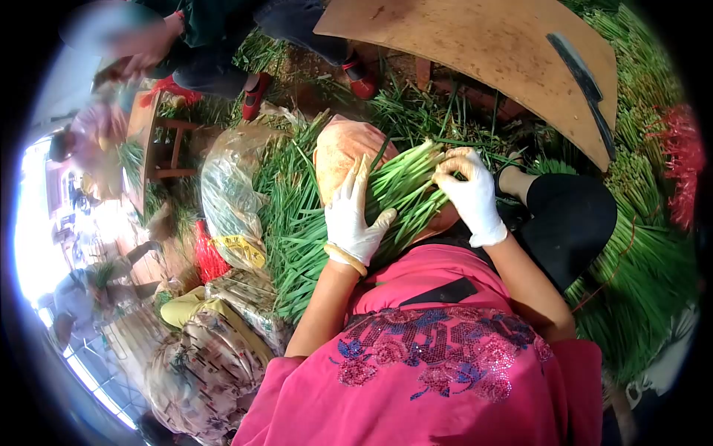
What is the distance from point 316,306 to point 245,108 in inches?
37.59

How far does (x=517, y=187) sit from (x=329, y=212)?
0.494 meters

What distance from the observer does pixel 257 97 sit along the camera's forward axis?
0.802m

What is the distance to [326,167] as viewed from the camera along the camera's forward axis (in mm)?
397

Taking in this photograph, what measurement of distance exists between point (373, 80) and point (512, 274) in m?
0.741

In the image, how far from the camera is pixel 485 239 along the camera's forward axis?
10.91 inches

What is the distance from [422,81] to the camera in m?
0.593

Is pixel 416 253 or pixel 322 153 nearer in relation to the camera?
pixel 416 253

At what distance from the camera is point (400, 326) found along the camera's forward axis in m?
0.208

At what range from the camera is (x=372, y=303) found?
31.9 centimetres

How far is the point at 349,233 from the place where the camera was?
1.060 ft

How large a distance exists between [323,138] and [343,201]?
0.152 m

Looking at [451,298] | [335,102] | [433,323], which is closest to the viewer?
[433,323]

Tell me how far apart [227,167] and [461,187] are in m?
0.747

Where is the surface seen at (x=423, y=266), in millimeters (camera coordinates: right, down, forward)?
(87, 63, 328)

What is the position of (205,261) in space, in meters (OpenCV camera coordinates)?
(-0.913, 0.217, 1.066)

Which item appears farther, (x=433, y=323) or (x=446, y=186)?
(x=446, y=186)

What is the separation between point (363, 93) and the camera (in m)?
0.708

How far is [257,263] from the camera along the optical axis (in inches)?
31.77

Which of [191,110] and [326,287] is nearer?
[326,287]

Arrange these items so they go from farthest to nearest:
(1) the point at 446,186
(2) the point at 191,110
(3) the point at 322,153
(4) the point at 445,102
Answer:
(2) the point at 191,110 > (4) the point at 445,102 > (3) the point at 322,153 > (1) the point at 446,186

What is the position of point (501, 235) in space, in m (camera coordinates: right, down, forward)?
(0.183, 0.015, 0.265)

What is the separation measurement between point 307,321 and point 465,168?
1.045 feet
